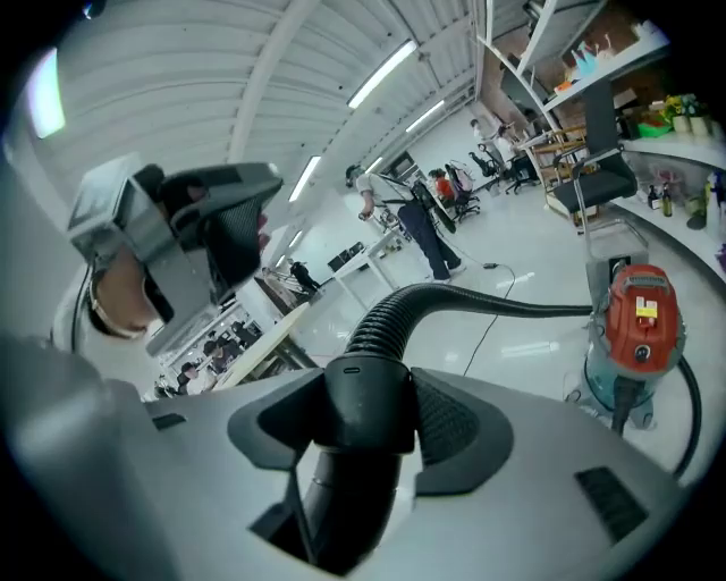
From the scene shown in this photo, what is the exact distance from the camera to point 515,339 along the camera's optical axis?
29.31 inches

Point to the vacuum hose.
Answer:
[453,296]

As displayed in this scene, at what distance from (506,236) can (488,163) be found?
3.752m

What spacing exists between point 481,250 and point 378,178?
1.439m

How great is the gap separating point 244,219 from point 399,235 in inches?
79.73

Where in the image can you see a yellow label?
(643, 309)

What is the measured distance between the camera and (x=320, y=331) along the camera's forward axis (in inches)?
123.25

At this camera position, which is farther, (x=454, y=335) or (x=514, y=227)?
(x=514, y=227)

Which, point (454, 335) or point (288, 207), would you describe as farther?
point (288, 207)

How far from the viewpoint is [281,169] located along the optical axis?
2.724 meters

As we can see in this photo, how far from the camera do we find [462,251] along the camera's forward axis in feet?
6.939

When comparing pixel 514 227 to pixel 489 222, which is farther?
pixel 489 222

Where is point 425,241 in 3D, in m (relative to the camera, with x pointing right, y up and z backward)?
(0.585, 0.431, -1.558)

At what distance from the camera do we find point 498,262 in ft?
4.540

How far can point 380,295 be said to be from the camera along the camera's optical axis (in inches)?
108.97

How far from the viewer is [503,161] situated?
2.315 meters

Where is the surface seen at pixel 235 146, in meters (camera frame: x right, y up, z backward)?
(-1.591, 1.713, -1.444)

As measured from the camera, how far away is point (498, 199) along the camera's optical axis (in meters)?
2.886

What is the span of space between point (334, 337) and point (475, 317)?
1.949 metres
